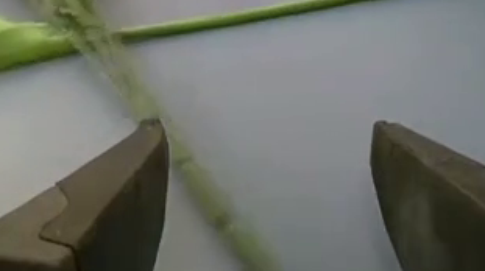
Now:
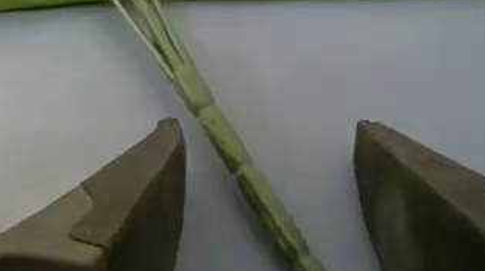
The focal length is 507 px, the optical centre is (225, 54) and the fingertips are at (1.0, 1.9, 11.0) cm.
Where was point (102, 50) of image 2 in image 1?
[80, 93]
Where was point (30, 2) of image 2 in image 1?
[20, 60]
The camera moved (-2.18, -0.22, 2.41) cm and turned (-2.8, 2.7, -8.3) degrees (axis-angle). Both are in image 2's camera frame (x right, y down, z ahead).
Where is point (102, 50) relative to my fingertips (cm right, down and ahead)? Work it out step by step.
Match in image 1: (80, 93)
Lens distortion: small
With the camera's turn undone = (80, 93) rotated by (2.8, -2.7, 8.3) degrees = (52, 45)
Shift in x = 52 - 102 = -50 px
Pixels from centre = 52 - 225 = -173 px
Depth = (focal length * move right - pixels from centre * move ahead) / shift = (507 * (-2.18) - (-173) * 2.41) / (-50) = (-1105.26 - (-416.93)) / (-50) = -688.33 / (-50) = 13.8 cm
Right of the camera = (x - centre x) * depth / focal length = (102 - 225) * 13.8 / 507 = -3.3 cm
Down from the camera = (y - centre y) * depth / focal length = (50 - 54) * 13.8 / 507 = -0.1 cm
Offset = (right, down, depth) - fingertips = (-3.3, -0.1, 13.8) - (1.0, 1.9, 11.0) = (-4.3, -2.0, 2.8) cm
Between the fingers? no
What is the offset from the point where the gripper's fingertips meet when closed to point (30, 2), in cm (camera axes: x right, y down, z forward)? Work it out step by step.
Match in image 1: (20, 60)
Lens distortion: small
With the camera's turn undone = (20, 60) rotated by (2.8, -2.7, 8.3) degrees = (-6, 3)
Shift in x = -6 - 30 = -36 px
Pixels from centre = -6 - 225 = -231 px
Depth = (focal length * move right - pixels from centre * move ahead) / shift = (507 * (-2.18) - (-231) * 2.41) / (-36) = (-1105.26 - (-556.71)) / (-36) = -548.55 / (-36) = 15.2 cm
Right of the camera = (x - centre x) * depth / focal length = (30 - 225) * 15.2 / 507 = -5.8 cm
Down from the camera = (y - centre y) * depth / focal length = (2 - 54) * 15.2 / 507 = -1.6 cm
Offset = (right, down, depth) - fingertips = (-5.8, -1.6, 15.2) - (1.0, 1.9, 11.0) = (-6.8, -3.5, 4.2) cm
Between the fingers? no
